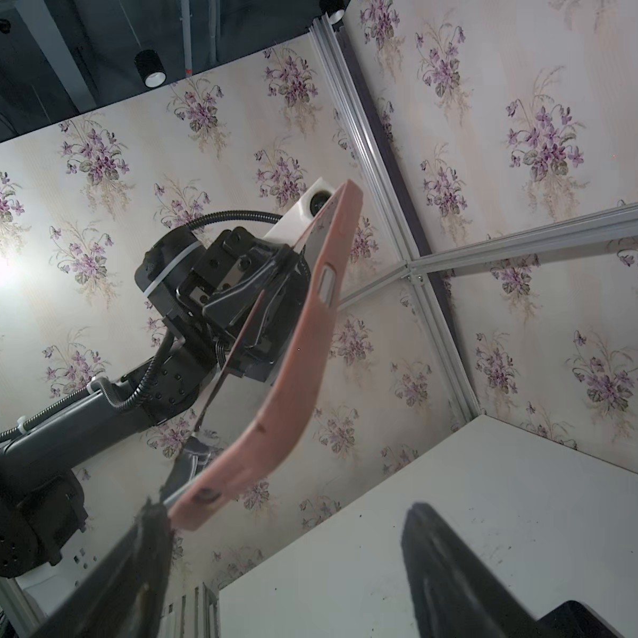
1. which way in the cam pic up or down so the jaws face the salmon-pink matte phone case at column 230, row 486
A. up B. down
A
2. Left or right of the claw is the salmon-pink matte phone case at column 230, row 486?
A. left B. right
A
